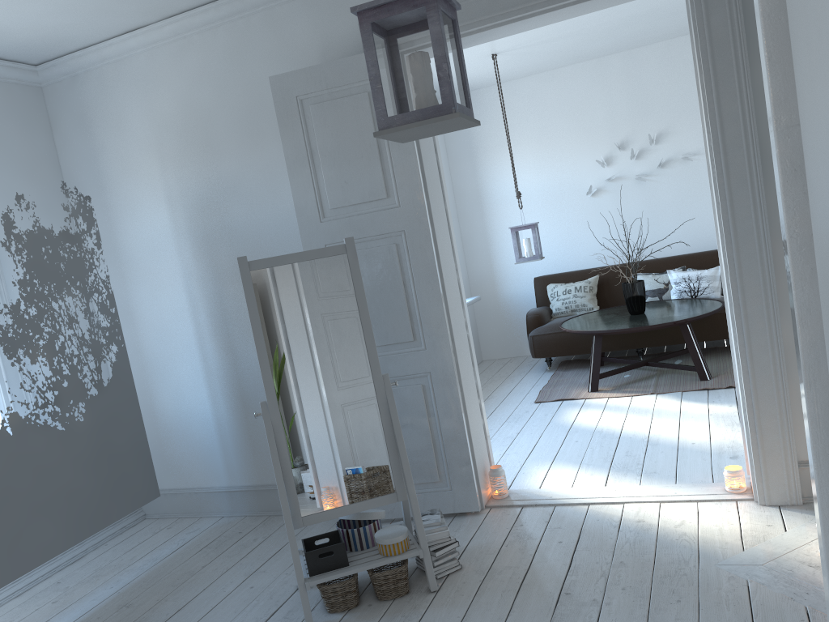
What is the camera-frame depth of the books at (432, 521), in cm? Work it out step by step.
Edge pixels: (431, 510), (438, 532)
Real size across the line of sight: about 10.1 cm
Size in pixels = sqrt((438 - 431)^2 + (532 - 510)^2) = 23 px
Focal length: about 720 px
Depth = focal length * real size / size in pixels = 720 * 10.1 / 23 = 316.2 cm
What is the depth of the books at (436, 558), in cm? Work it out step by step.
Edge pixels: (416, 562), (459, 553)
Real size across the line of sight: about 19.3 cm
Size in pixels = sqrt((459 - 416)^2 + (562 - 553)^2) = 44 px
Depth = focal length * real size / size in pixels = 720 * 19.3 / 44 = 315.8 cm
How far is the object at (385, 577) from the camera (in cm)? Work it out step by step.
Edge pixels: (370, 582), (408, 571)
Real size across the line of sight: about 16.7 cm
Size in pixels = sqrt((408 - 370)^2 + (582 - 571)^2) = 40 px
Depth = focal length * real size / size in pixels = 720 * 16.7 / 40 = 300.6 cm
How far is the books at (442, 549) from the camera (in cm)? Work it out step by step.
Edge pixels: (430, 552), (458, 544)
Real size across the line of sight: about 13.0 cm
Size in pixels = sqrt((458 - 430)^2 + (552 - 544)^2) = 29 px
Depth = focal length * real size / size in pixels = 720 * 13.0 / 29 = 322.8 cm
